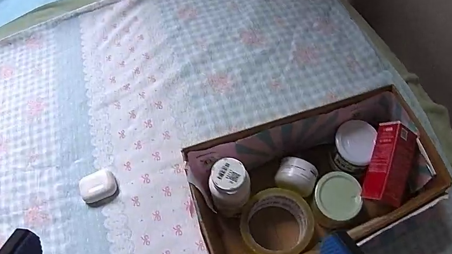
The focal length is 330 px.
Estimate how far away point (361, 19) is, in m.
0.616
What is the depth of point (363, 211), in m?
0.405
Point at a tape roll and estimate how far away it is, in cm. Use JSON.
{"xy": [277, 226], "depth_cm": 42.6}
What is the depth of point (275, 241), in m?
0.416
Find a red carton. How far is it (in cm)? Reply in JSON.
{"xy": [390, 162], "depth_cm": 34.7}
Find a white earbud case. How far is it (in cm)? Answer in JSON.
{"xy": [98, 185], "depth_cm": 49.1}
